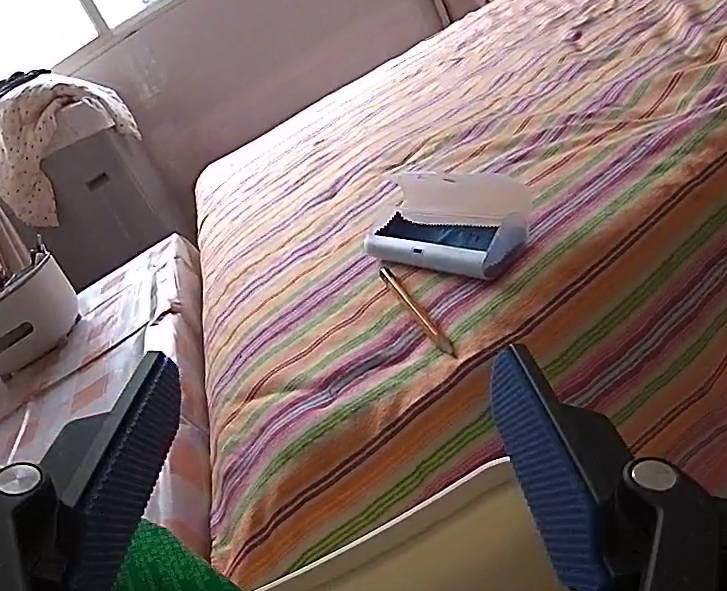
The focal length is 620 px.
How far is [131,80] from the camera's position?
2500 mm

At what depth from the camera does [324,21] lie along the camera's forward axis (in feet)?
8.662

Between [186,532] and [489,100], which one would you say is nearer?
[186,532]

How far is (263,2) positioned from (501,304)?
102.14 inches

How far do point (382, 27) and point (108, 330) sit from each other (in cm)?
235.2

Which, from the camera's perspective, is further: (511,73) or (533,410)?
(511,73)

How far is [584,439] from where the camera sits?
0.090 m

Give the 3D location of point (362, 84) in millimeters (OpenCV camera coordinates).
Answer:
(0, -499, 1402)

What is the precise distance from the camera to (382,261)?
0.521 metres

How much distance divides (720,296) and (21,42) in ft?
9.423

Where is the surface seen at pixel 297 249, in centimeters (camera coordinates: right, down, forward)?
(-7.2, -5.0, 67.4)

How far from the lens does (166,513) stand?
0.389 m

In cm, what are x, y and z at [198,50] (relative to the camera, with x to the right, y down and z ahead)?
(-74.4, -108.9, 254.0)

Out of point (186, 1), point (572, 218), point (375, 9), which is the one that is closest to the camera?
point (572, 218)

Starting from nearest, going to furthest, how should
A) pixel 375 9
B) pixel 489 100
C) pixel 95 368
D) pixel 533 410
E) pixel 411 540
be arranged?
pixel 533 410 → pixel 411 540 → pixel 95 368 → pixel 489 100 → pixel 375 9

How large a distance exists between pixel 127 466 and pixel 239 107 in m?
2.772

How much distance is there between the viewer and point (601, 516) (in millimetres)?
76

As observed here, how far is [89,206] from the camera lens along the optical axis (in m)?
2.091

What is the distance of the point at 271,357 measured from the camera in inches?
19.34

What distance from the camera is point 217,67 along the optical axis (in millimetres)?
2586

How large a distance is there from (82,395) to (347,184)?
419 mm

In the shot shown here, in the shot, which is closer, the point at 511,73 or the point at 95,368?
the point at 95,368

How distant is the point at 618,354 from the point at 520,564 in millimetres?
156
